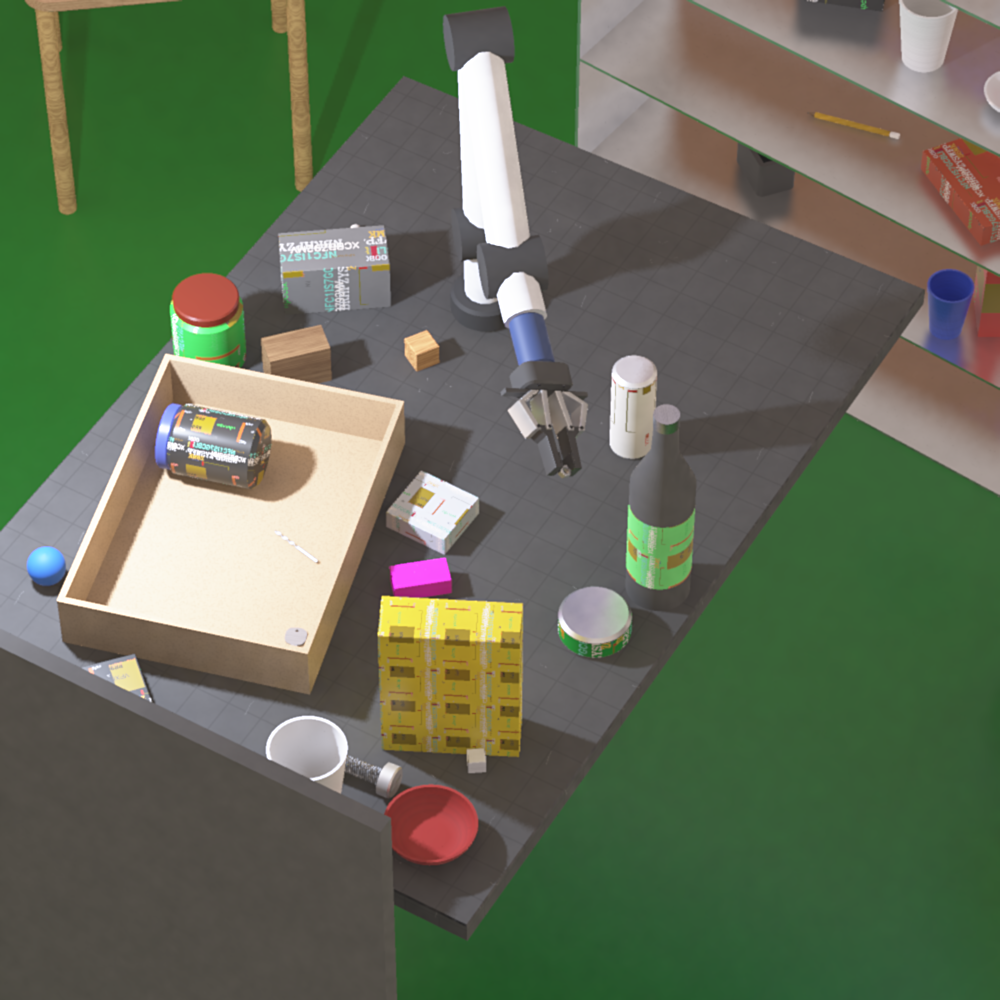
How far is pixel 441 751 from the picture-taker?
437.2 centimetres

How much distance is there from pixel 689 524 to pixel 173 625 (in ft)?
1.971

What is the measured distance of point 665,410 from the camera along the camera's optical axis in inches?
169.73

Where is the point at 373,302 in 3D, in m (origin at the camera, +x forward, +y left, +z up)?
(4.821, 0.158, 0.247)

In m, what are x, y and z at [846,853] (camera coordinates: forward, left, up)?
(5.346, -0.480, -0.490)

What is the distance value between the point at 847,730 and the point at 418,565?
1157 millimetres

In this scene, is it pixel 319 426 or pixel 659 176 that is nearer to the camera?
pixel 319 426

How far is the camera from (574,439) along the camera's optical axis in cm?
443.3

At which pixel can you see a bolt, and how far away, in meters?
[376,775], 4.321 meters

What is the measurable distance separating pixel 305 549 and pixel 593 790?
986 mm

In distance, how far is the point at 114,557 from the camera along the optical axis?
4.558m

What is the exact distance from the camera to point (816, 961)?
5228 mm

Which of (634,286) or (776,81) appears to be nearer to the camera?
(634,286)

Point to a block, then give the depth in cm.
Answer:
(421, 579), 450.8 cm

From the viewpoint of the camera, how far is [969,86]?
17.675 ft

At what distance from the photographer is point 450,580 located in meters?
4.509

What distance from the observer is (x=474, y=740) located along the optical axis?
4352mm

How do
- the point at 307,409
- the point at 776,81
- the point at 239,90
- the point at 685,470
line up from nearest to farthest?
1. the point at 685,470
2. the point at 307,409
3. the point at 776,81
4. the point at 239,90

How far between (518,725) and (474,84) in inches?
30.01
